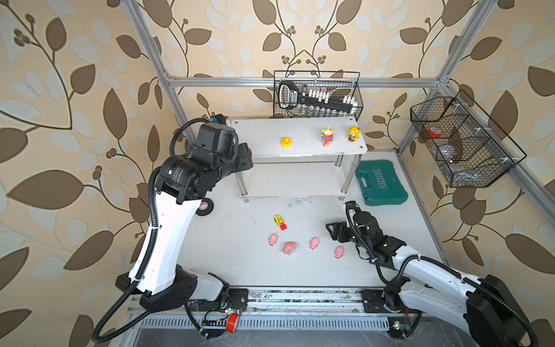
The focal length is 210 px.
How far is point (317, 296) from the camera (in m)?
0.760
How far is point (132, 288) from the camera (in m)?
0.364
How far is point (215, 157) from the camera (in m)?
0.406
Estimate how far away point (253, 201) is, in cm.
100.9
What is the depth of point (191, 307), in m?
0.732
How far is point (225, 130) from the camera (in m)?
0.410
